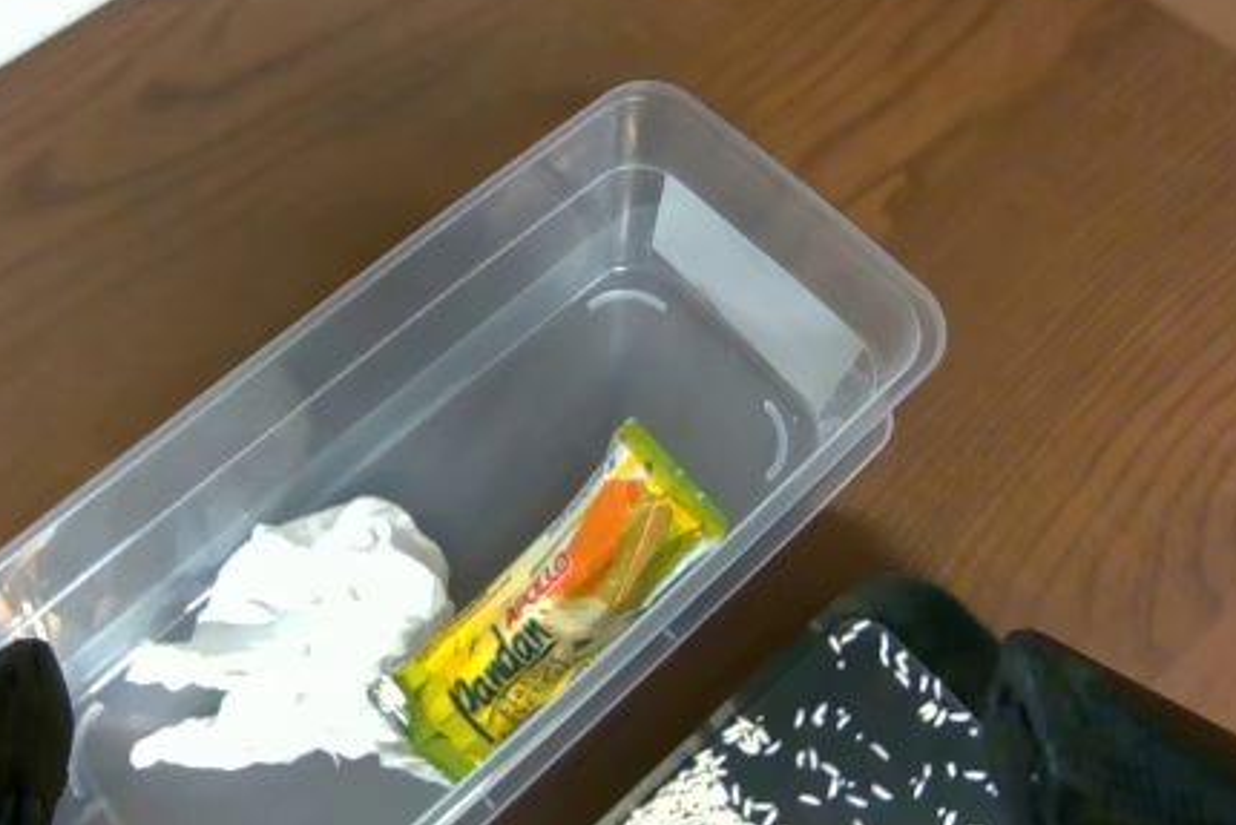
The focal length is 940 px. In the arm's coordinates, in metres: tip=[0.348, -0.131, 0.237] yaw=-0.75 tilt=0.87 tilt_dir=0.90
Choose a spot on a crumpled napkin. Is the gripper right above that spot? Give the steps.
Crumpled napkin: at (303, 625)
Where the gripper would land: (576, 788)
Gap right in the picture ~ -0.090 m
Gap up in the picture ~ 0.050 m
Picture right, in the arm's axes = (cos(yaw), sin(yaw)) = (cos(-0.75), sin(-0.75)) = (0.732, -0.682)
Picture up, in the arm's axes = (-sin(yaw), cos(yaw)) = (0.682, 0.732)
Move = gap right * picture right + gap up * picture up = -0.090 * (0.732, -0.682) + 0.050 * (0.682, 0.732) = (-0.032, 0.098) m
New position = tip + move = (0.348, -0.131) + (-0.032, 0.098) = (0.316, -0.033) m
Length of the move = sqrt((-0.032)**2 + 0.098**2) = 0.103 m
Lined up (within 0.02 m)? 0.103 >= 0.02, so no
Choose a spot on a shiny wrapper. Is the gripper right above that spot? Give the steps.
Shiny wrapper: at (547, 616)
Where the gripper would land: (576, 788)
Gap right in the picture ~ -0.008 m
Gap up in the picture ~ 0.054 m
Picture right, in the arm's axes = (cos(yaw), sin(yaw)) = (cos(-0.75), sin(-0.75)) = (0.732, -0.682)
Picture up, in the arm's axes = (-sin(yaw), cos(yaw)) = (0.682, 0.732)
Move = gap right * picture right + gap up * picture up = -0.008 * (0.732, -0.682) + 0.054 * (0.682, 0.732) = (0.031, 0.045) m
New position = tip + move = (0.348, -0.131) + (0.031, 0.045) = (0.379, -0.086) m
Length of the move = sqrt(0.031**2 + 0.045**2) = 0.055 m
Lined up (within 0.02 m)? 0.055 >= 0.02, so no
